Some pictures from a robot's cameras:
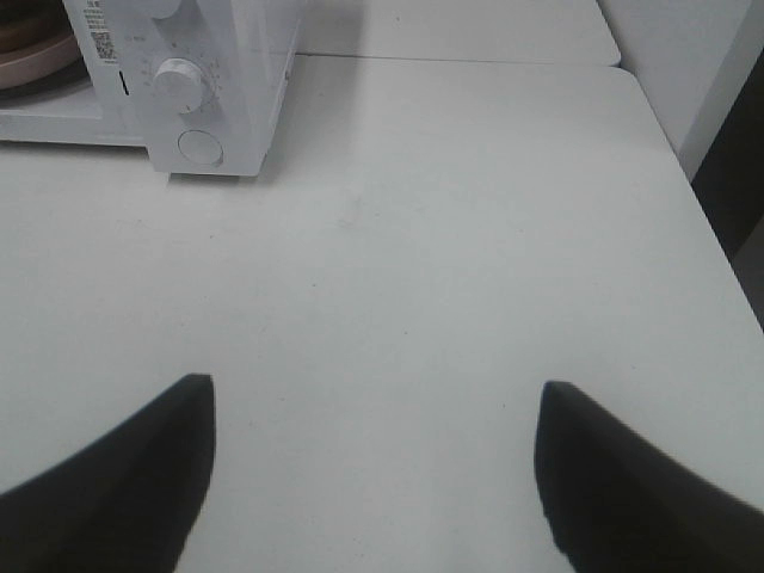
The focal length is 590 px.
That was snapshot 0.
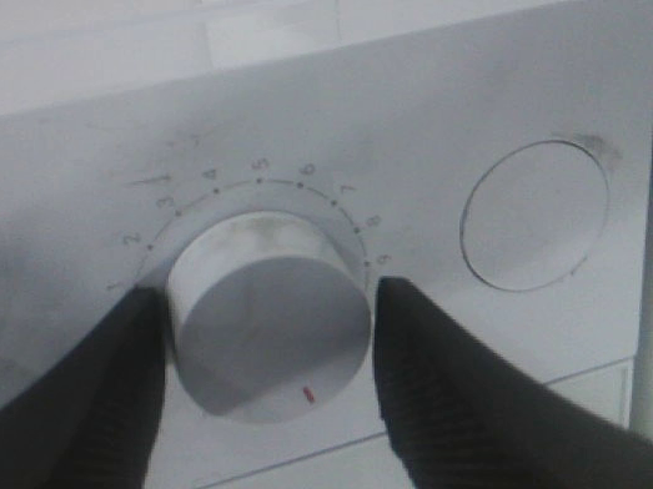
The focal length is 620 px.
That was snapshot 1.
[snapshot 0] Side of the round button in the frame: left.
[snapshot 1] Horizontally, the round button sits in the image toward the right.
